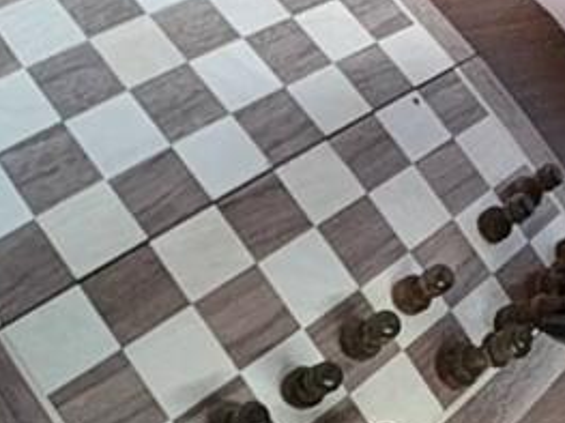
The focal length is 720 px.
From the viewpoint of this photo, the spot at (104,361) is 23.5 centimetres away.
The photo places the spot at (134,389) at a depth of 23.5 centimetres.
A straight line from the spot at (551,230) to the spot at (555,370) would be 6.8 centimetres long.
